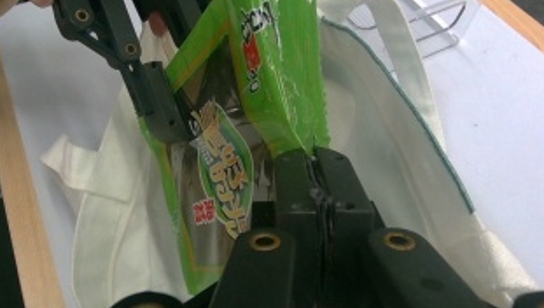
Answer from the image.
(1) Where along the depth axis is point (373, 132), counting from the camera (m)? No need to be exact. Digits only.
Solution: 0.23
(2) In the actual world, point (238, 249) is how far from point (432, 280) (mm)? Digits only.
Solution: 33
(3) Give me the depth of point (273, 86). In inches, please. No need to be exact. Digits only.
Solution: 4
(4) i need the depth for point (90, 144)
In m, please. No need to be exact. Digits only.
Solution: 0.34
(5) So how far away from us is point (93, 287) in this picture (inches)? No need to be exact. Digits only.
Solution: 8
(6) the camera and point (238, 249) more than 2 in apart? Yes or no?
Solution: yes
